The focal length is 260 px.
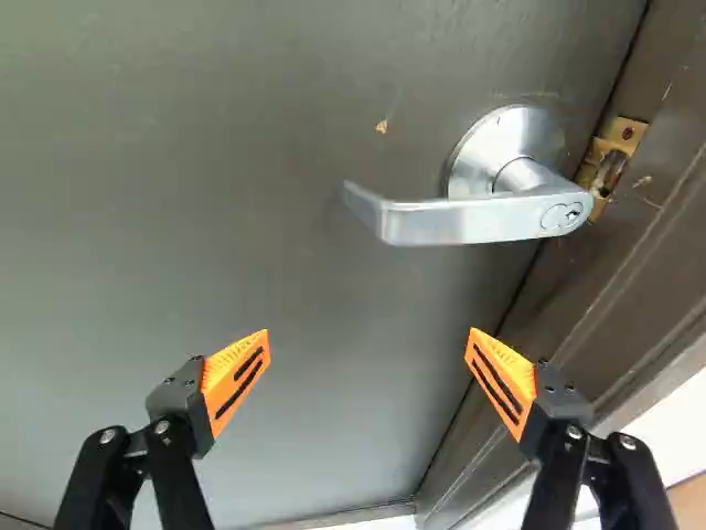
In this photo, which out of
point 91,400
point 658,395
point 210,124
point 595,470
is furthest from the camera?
point 91,400

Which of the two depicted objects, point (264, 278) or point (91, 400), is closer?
point (264, 278)

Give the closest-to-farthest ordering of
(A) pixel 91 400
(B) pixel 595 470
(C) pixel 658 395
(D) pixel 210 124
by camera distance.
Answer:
1. (B) pixel 595 470
2. (D) pixel 210 124
3. (C) pixel 658 395
4. (A) pixel 91 400

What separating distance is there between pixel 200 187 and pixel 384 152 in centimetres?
10.4

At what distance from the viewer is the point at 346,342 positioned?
23.8 cm

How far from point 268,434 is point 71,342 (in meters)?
0.217

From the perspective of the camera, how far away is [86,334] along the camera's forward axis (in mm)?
198

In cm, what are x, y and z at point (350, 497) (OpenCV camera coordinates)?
(-2.3, 44.1, 52.0)

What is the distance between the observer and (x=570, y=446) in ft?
0.320

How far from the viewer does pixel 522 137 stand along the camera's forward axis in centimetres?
15.1

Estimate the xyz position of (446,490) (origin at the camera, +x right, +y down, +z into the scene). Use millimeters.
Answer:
(159, 405, 490)

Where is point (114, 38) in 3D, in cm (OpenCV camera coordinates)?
(-10.4, -10.0, 10.5)

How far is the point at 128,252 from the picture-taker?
16.4 centimetres

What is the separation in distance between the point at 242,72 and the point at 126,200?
0.096 m

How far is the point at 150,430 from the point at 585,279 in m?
0.274

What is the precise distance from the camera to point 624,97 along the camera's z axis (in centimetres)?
14.9

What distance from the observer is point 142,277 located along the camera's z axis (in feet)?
0.576

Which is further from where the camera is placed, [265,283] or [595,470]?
[265,283]

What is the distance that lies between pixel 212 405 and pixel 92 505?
49mm

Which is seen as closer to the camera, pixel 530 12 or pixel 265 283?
pixel 530 12

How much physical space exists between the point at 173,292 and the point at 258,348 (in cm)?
7.9

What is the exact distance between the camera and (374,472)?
1.486 feet

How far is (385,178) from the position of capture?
15.4cm
